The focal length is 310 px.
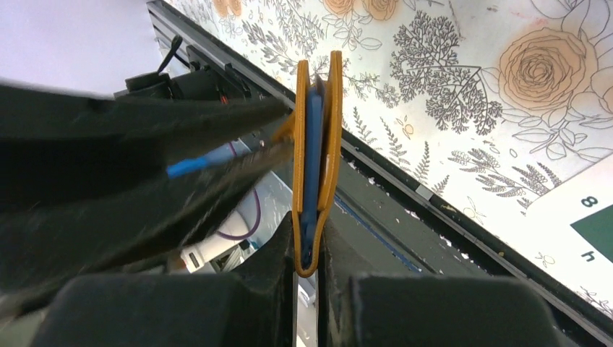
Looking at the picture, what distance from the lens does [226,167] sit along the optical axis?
129 mm

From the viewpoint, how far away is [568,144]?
154 millimetres

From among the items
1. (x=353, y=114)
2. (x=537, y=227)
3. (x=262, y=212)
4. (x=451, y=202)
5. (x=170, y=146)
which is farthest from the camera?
(x=262, y=212)

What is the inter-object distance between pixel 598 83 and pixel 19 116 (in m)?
0.221

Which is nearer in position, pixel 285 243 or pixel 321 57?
pixel 285 243

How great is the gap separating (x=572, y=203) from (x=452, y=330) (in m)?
0.182

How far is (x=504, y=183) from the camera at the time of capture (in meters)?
0.190

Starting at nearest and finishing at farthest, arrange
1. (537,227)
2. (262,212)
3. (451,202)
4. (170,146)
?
(170,146) < (537,227) < (451,202) < (262,212)

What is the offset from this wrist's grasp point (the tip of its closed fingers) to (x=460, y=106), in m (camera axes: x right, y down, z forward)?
(0.094, -0.062, 0.042)

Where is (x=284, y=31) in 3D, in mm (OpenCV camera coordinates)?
(-24, -141, 301)

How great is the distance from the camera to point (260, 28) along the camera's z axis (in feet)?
1.095

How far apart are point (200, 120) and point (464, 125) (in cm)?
15.6

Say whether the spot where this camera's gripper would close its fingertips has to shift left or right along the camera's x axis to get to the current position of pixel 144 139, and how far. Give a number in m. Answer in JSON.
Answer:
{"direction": "left", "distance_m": 0.064}

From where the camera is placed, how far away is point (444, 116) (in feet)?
0.666

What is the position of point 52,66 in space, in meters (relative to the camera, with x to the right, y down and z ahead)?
(-0.488, -0.209, 0.587)

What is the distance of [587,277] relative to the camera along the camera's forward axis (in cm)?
17.4

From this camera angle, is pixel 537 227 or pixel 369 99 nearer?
pixel 537 227

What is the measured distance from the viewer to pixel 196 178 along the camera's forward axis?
0.123 meters

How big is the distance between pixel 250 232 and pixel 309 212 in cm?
65.2

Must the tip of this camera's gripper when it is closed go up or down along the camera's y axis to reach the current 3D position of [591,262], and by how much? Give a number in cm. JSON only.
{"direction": "down", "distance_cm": 2.8}

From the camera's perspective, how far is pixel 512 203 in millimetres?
191

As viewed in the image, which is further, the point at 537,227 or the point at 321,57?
the point at 321,57

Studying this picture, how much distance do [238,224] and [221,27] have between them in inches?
18.51

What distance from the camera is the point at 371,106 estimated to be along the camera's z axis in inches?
9.93

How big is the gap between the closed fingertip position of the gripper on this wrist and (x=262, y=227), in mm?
518

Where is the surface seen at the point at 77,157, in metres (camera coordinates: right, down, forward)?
(-0.085, -0.007, 0.113)
